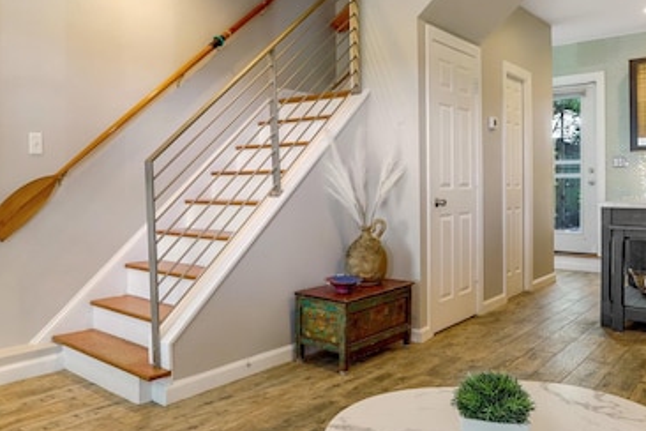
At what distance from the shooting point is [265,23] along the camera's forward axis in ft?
14.5

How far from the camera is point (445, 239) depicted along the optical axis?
417 centimetres

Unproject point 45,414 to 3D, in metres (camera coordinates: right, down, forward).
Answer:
(-1.30, 0.92, 2.49)

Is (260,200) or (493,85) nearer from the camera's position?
(260,200)

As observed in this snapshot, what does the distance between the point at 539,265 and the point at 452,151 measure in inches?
91.9

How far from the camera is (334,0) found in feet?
16.6

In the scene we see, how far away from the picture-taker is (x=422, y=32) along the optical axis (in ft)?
12.7

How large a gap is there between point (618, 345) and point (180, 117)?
329cm

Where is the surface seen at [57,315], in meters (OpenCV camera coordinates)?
(-1.57, 0.59, 3.14)

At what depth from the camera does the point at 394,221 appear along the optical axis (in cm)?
399

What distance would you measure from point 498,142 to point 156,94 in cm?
304

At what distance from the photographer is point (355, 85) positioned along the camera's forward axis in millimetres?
4056

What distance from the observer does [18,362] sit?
2.91 m

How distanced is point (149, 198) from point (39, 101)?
103 cm

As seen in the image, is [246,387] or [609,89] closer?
[246,387]

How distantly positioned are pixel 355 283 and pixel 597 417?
1.82m

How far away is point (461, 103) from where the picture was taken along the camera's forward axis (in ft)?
14.3

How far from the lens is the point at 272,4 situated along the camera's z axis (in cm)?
449

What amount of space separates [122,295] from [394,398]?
226 centimetres

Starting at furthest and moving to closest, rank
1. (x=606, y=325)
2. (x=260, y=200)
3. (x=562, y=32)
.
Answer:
(x=562, y=32) > (x=606, y=325) > (x=260, y=200)

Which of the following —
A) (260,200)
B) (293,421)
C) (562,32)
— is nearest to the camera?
(293,421)

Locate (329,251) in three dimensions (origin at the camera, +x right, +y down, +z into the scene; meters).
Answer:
(0.02, 0.23, 3.69)

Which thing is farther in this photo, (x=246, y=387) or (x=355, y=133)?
(x=355, y=133)
